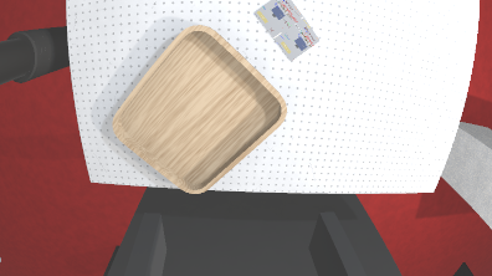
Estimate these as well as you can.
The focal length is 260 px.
[request] What move in the plane normal to the approach direction makes the tool tip face the card head-on (mm)? No need to be exact. Count left and up as positive.
[reply] (-87, +82)
[request] What move in the plane normal to the approach direction makes the tool tip face pixel 352,80 head-on (mm)? No need to be exact. Positive means left and up.
[reply] (-193, +14)
[request] What move in the plane normal to the approach direction makes the tool tip face pixel 145,49 head-on (mm)? No need to be exact. Count left and up as positive.
[reply] (+111, +50)
[request] does the gripper need to shift right to line up with the tray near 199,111
[reply] No.
[request] Along the viewing direction, how far away is pixel 145,49 (mm)? No need to be exact.
[reply] 342
[request] How far apart are the fingertips and pixel 206,139 (mm)? No need to be exact.
[reply] 308
[request] the depth at the card (mm)? No need to be exact.
[reply] 320
